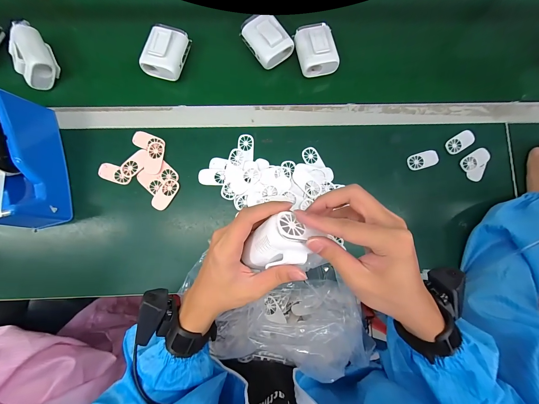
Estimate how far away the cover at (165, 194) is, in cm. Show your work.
Endpoints: (176, 180), (155, 208)
Actual size: about 6.2 cm
Size in the image = sqrt((176 - 155)^2 + (208 - 180)^2) = 35 px
Focal length: about 240 px
Depth = focal length * actual size / size in the image = 240 * 6.2 / 35 = 42.5 cm
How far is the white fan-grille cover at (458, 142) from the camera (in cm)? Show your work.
Endpoints: (446, 150), (473, 133)
Actual size: about 6.0 cm
Size in the image = sqrt((473 - 446)^2 + (150 - 133)^2) = 32 px
Depth = focal length * actual size / size in the image = 240 * 6.0 / 32 = 45.0 cm
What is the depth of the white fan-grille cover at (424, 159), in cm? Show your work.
Endpoints: (407, 165), (438, 155)
Actual size: about 6.1 cm
Size in the image = sqrt((438 - 407)^2 + (165 - 155)^2) = 33 px
Depth = focal length * actual size / size in the image = 240 * 6.1 / 33 = 44.4 cm
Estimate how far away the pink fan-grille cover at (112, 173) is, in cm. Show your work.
Endpoints: (98, 168), (131, 179)
Actual size: about 6.1 cm
Size in the image = sqrt((131 - 98)^2 + (179 - 168)^2) = 35 px
Depth = focal length * actual size / size in the image = 240 * 6.1 / 35 = 41.8 cm
